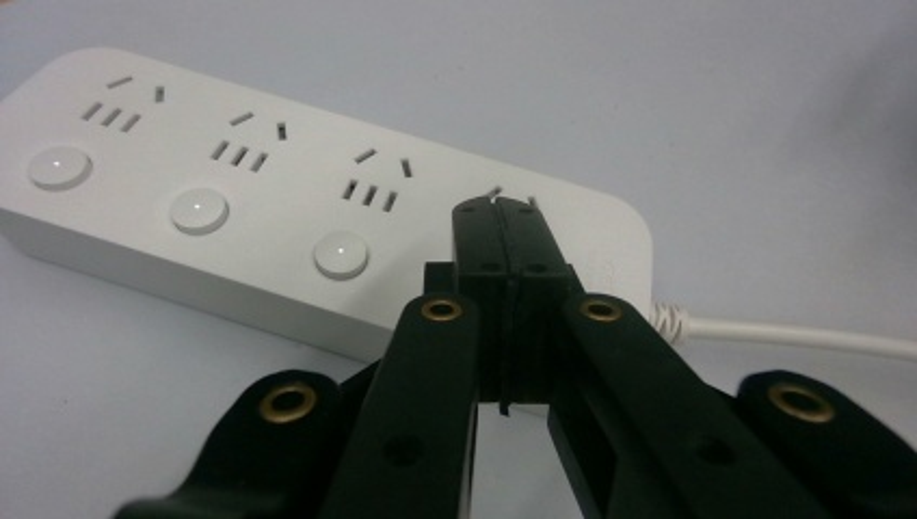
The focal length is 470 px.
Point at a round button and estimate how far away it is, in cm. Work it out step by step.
Pixel: (342, 251)
Opposite edges: (318, 267), (364, 244)
Size in the image = sqrt((364 - 318)**2 + (267 - 244)**2) = 51 px
Actual size ~ 1.4 cm
Depth = focal length * actual size / size in the image = 470 * 1.4 / 51 = 12.9 cm
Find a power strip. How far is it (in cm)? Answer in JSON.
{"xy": [254, 206], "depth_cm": 13.6}
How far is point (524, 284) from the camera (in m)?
0.084
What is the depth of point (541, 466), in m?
0.138
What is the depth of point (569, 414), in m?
0.077
